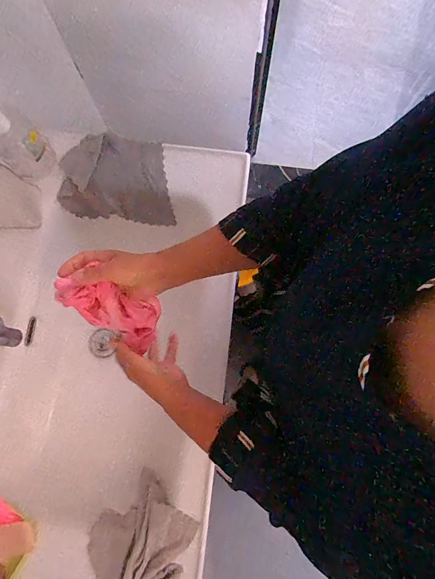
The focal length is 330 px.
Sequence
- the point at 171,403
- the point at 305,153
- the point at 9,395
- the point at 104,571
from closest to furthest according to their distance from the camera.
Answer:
1. the point at 171,403
2. the point at 104,571
3. the point at 9,395
4. the point at 305,153

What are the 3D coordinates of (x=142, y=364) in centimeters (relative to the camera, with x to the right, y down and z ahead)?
(-10.4, 10.5, 46.1)

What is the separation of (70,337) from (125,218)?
0.275m

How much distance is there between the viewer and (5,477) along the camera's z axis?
1.747 ft

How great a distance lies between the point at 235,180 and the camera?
64.4 centimetres

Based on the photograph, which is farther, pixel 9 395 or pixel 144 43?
pixel 144 43

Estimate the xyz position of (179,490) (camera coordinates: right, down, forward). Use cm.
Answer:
(-6.6, 34.6, 57.4)

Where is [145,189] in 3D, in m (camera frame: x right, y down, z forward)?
(-0.140, -0.195, 0.647)

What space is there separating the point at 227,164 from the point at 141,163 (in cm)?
16.8

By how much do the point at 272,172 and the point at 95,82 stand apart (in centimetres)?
77.5

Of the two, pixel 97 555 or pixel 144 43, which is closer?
pixel 97 555

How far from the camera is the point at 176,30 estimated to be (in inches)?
33.22

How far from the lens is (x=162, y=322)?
0.547m

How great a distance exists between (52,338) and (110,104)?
805 millimetres

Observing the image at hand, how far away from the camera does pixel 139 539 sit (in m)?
0.517

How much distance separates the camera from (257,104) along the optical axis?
1.142 m

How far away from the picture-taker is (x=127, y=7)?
0.752 meters

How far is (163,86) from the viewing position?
101.1cm

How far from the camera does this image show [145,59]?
0.920 meters

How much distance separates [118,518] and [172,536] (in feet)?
0.306

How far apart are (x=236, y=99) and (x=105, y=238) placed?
0.678 metres

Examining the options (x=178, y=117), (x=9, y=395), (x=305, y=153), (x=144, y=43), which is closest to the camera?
(x=9, y=395)

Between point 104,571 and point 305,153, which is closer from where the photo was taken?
point 104,571
